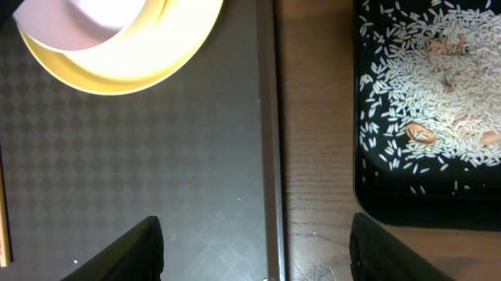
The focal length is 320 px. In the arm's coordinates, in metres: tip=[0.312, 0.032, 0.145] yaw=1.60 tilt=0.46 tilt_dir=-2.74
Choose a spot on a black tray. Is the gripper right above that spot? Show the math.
Black tray: pixel (480, 207)
Spot straight below the gripper: (286, 171)
Offset right in the image ≈ 0.133 m
Offset up in the image ≈ -0.021 m
Image right, in the arm's axes = (cos(yaw), sin(yaw)) = (cos(1.60), sin(1.60)) = (-0.029, 1.000)
Image up, in the arm's axes = (-sin(yaw), cos(yaw)) = (-1.000, -0.029)
Move = offset right · image right + offset up · image up = 0.133 · (-0.029, 1.000) + (-0.021) · (-1.000, -0.029) = (0.017, 0.134) m
Goal = tip + move = (0.312, 0.032) + (0.017, 0.134) = (0.329, 0.166) m
Distance to move = √(0.017² + 0.134²) = 0.135 m
Lined up (within 0.02 m)? 0.135 ≥ 0.02, so no
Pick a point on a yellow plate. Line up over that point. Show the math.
Yellow plate: pixel (120, 68)
Spot straight below the gripper: (286, 171)
Offset right in the image ≈ -0.137 m
Offset up in the image ≈ 0.082 m
Image right, in the arm's axes = (cos(yaw), sin(yaw)) = (cos(1.60), sin(1.60)) = (-0.029, 1.000)
Image up, in the arm's axes = (-sin(yaw), cos(yaw)) = (-1.000, -0.029)
Move = offset right · image right + offset up · image up = -0.137 · (-0.029, 1.000) + 0.082 · (-1.000, -0.029) = (-0.078, -0.139) m
Goal = tip + move = (0.312, 0.032) + (-0.078, -0.139) = (0.234, -0.107) m
Distance to move = √((-0.078)² + (-0.139)²) = 0.159 m
Lined up to begin with (within 0.02 m)? 0.159 ≥ 0.02, so no
